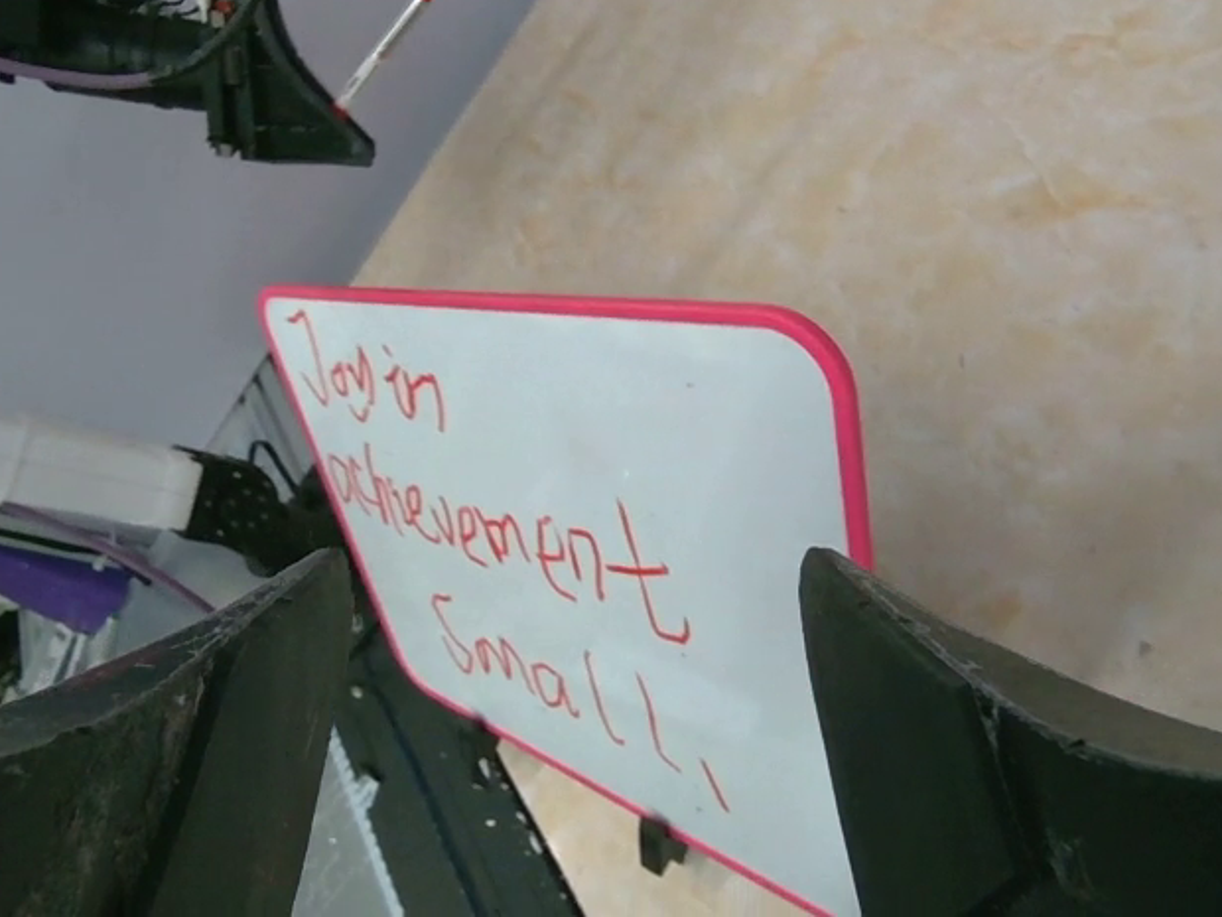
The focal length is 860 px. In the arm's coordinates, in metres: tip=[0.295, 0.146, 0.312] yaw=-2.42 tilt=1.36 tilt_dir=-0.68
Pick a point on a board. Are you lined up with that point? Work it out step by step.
Board: pixel (592, 452)
Spot straight below the gripper: (1011, 729)
Error right in the image ≈ -0.090 m
Error up in the image ≈ 0.090 m
Image right, in the arm's axes = (cos(yaw), sin(yaw)) = (cos(-2.42), sin(-2.42)) = (-0.751, -0.661)
Image up, in the arm's axes = (-sin(yaw), cos(yaw)) = (0.661, -0.751)
Move = error right * image right + error up * image up = -0.090 * (-0.751, -0.661) + 0.090 * (0.661, -0.751) = (0.127, -0.008) m
New position = tip + move = (0.295, 0.146) + (0.127, -0.008) = (0.422, 0.138) m
Distance to move = sqrt(0.127^2 + (-0.008)^2) = 0.127 m
Lined up (within 0.02 m)? 0.127 >= 0.02, so no
